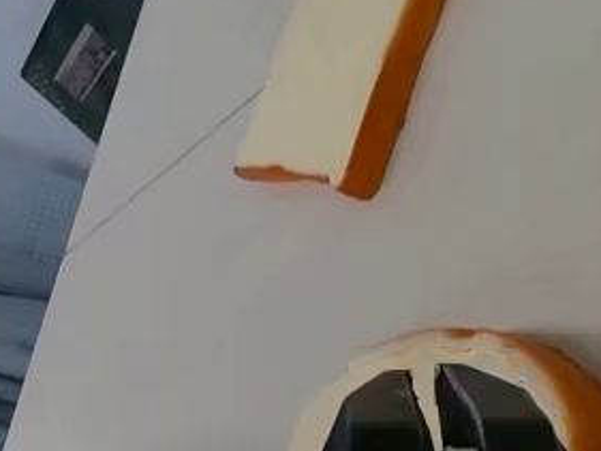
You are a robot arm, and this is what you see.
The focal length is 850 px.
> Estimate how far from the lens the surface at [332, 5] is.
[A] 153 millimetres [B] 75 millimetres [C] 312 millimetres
[C] 312 millimetres
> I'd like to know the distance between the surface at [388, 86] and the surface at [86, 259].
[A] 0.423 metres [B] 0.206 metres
[A] 0.423 metres
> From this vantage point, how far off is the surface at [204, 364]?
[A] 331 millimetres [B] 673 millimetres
[A] 331 millimetres
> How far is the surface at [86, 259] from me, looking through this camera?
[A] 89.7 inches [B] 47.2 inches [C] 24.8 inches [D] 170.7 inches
[C] 24.8 inches
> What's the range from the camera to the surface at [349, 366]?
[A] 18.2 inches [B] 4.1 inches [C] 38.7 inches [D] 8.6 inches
[D] 8.6 inches
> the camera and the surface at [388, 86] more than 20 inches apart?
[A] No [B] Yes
[A] No
